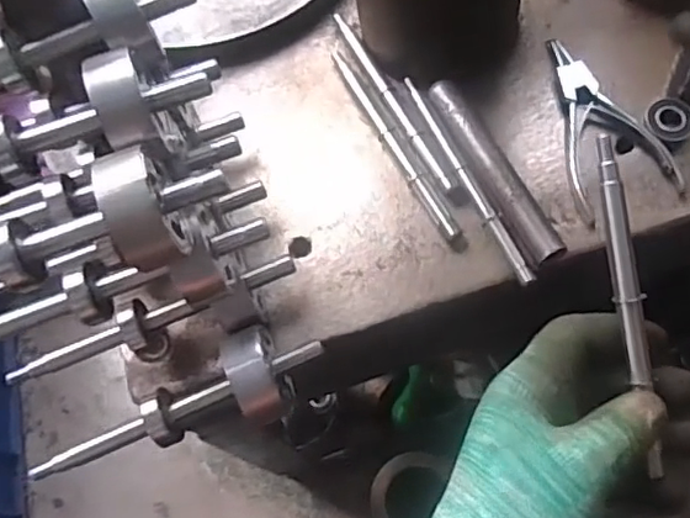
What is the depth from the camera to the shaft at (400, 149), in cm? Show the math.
Opposite edges: (333, 48), (459, 246)
True size parallel to the image plane ≈ 15.6 cm
Apparent size = √((459 − 333)² + (246 − 48)²) = 235 px
Focal length ≈ 700 px
Distance from the camera = focal length × true size ÷ apparent size = 700 × 15.6 ÷ 235 = 46.5 cm
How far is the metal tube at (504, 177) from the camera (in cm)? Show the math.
Opposite edges: (436, 84), (551, 259)
True size parallel to the image plane ≈ 13.4 cm
Apparent size = √((551 − 436)² + (259 − 84)²) = 209 px
Distance from the camera = focal length × true size ÷ apparent size = 700 × 13.4 ÷ 209 = 44.9 cm
